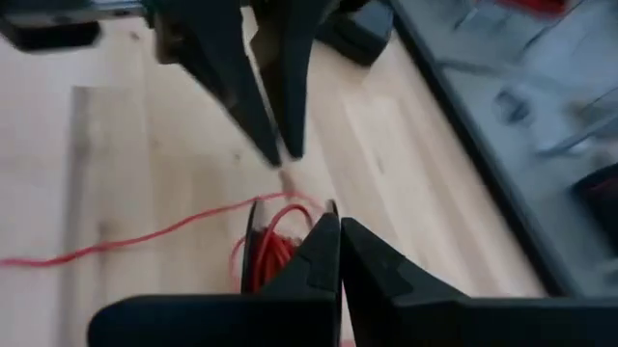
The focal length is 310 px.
- Along the viewing direction, how far away is the spot at pixel 581,255?
A: 0.88 meters
B: 1.64 meters
C: 0.47 meters
D: 3.08 meters
- B
- What distance separates the spot at pixel 583,100 from the camera?
A: 4.13 meters
B: 2.87 meters
- B
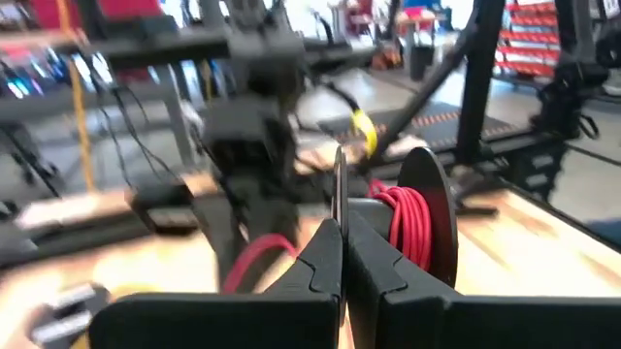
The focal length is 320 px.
- Along the viewing direction, how far away is the spot at pixel 252,321?
A: 0.03 meters
B: 0.06 meters
- A
- What distance separates the spot at pixel 79,240 from the camera?
A: 0.43 meters
B: 0.93 meters
- A
